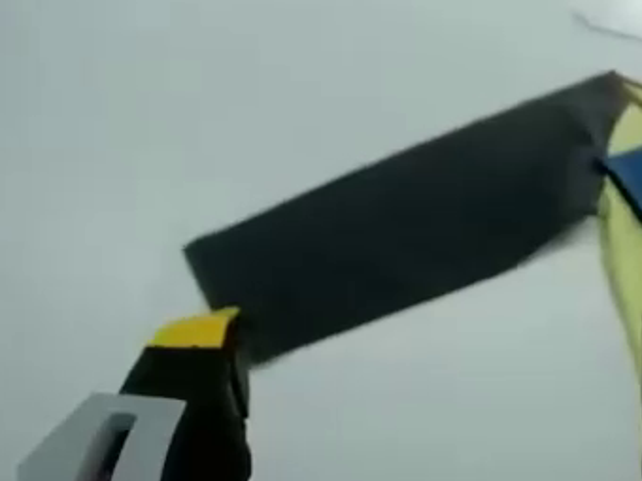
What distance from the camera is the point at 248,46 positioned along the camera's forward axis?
0.356 meters

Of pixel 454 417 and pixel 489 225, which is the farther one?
pixel 489 225

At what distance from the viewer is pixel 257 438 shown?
201 millimetres

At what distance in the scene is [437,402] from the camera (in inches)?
8.14

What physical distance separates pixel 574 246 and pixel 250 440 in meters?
0.251

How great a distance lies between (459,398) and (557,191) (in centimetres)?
17.8

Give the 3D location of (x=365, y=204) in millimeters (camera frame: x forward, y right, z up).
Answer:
(268, 30, 24)

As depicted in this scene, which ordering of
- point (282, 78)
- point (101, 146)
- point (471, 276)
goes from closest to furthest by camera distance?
1. point (471, 276)
2. point (101, 146)
3. point (282, 78)

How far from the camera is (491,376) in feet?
0.691

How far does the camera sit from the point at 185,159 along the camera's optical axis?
290 mm

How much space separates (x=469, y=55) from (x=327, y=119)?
17.6cm

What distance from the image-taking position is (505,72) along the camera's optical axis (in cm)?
34.1

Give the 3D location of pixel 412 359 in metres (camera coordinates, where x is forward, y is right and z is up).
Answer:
(0.220, 0.048, -0.069)

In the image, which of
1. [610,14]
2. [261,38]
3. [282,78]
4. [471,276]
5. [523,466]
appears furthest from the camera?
[610,14]

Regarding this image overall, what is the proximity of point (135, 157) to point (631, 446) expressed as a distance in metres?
0.400

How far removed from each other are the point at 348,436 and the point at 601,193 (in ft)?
0.860

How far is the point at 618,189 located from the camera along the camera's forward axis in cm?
26.5

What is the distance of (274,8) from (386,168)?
0.252 metres

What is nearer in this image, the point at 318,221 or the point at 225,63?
the point at 318,221

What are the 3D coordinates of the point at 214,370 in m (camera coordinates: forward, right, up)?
(0.095, -0.028, -0.033)

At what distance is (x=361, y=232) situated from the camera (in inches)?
10.15

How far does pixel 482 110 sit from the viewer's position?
0.315 m

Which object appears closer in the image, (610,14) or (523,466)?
(523,466)
